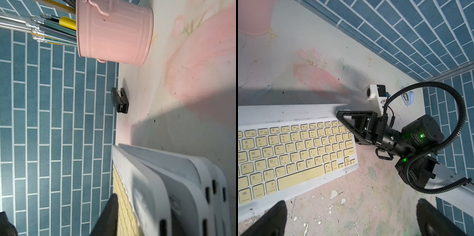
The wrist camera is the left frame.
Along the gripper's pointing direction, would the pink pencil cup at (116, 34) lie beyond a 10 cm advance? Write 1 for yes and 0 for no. 1
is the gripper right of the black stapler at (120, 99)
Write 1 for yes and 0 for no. 1
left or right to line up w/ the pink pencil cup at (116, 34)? left
